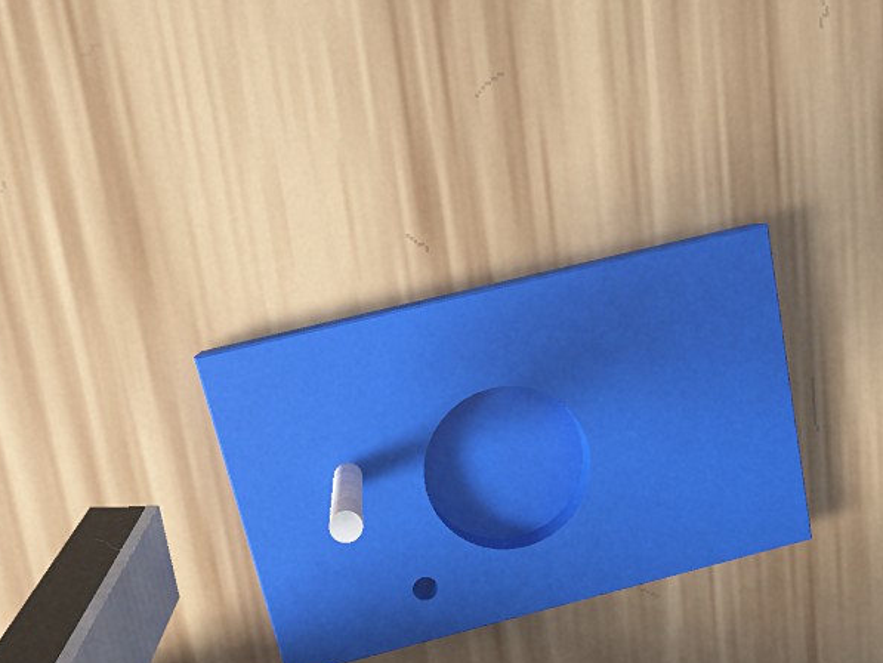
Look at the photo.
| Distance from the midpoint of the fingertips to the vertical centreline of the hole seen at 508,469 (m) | 0.003 m |
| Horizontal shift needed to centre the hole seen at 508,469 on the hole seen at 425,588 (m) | 0.030 m |
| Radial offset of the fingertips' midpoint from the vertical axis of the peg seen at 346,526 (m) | 0.030 m |
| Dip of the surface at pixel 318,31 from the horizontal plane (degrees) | 0 degrees |
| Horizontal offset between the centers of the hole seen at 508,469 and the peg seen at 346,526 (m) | 0.032 m |
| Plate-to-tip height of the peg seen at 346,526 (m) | 0.029 m |
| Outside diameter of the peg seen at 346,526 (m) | 0.005 m |
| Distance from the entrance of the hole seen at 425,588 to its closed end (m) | 0.004 m |
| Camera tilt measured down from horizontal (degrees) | 81 degrees |
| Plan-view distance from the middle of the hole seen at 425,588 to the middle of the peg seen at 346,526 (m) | 0.028 m |
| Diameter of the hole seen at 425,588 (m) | 0.005 m |
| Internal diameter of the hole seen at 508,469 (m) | 0.034 m |
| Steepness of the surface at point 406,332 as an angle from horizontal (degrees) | 0 degrees |
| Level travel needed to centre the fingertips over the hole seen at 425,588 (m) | 0.031 m |
